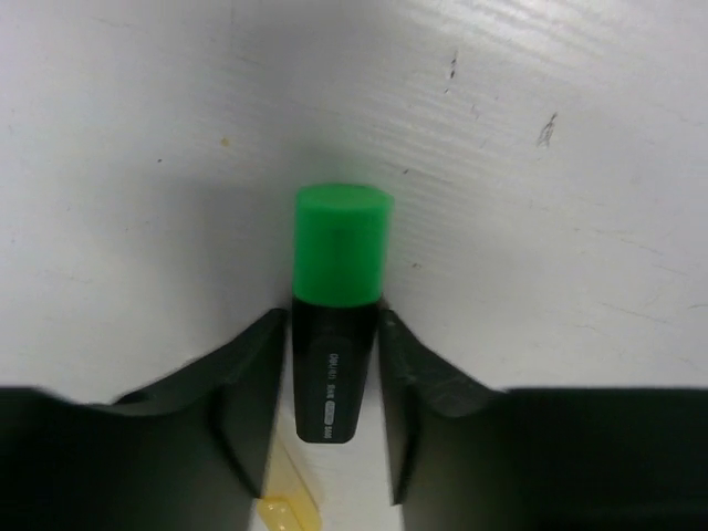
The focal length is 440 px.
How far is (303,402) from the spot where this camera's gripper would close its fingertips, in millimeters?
31

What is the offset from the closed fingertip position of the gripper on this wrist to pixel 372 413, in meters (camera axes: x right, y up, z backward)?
(0.016, -0.043, -0.030)

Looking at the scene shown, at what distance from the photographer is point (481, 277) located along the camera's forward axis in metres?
0.14

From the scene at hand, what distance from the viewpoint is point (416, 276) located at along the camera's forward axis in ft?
0.47

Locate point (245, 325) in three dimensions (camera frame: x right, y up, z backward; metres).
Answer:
(-0.036, -0.020, -0.155)

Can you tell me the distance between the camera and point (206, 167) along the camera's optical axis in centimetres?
12.3

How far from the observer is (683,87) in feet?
0.36

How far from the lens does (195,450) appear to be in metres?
0.07

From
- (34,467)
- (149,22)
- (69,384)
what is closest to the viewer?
(34,467)

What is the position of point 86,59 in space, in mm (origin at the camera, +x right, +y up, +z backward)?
(-66, 53, -109)

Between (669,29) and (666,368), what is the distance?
0.397 feet

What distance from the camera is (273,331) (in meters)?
0.12

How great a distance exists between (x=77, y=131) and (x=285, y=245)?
0.215ft

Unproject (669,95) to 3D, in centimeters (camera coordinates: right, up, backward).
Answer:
(8.4, 4.5, -11.1)

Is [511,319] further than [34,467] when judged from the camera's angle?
Yes

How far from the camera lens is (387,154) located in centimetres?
12.1

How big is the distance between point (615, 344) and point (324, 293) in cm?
11.1

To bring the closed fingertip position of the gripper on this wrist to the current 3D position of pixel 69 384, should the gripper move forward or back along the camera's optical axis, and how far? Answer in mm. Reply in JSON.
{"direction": "forward", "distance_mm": 23}

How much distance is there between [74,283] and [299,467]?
4.87 inches

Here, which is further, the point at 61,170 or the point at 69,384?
the point at 69,384

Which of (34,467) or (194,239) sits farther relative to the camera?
(194,239)

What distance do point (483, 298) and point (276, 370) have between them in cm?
7.3

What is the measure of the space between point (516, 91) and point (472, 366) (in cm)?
9.8

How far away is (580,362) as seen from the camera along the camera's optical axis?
0.532 ft

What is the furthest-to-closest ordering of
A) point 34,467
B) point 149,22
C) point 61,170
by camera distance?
point 61,170, point 149,22, point 34,467

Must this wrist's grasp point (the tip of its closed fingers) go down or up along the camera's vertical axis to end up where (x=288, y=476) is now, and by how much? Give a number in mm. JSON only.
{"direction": "down", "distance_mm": 75}

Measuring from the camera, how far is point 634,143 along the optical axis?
118mm
